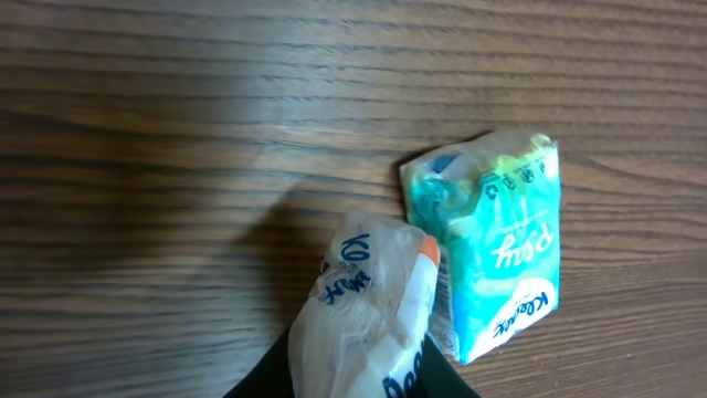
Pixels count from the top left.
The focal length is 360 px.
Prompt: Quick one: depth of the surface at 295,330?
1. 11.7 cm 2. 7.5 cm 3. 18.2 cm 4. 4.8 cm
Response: 2

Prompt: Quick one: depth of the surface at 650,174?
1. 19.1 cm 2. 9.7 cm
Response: 1

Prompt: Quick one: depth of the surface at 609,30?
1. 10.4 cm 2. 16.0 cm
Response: 2

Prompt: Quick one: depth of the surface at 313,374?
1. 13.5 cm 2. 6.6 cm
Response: 2

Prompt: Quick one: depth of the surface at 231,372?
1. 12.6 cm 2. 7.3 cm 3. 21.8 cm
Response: 1

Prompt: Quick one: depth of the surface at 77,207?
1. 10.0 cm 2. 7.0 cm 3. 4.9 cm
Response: 1

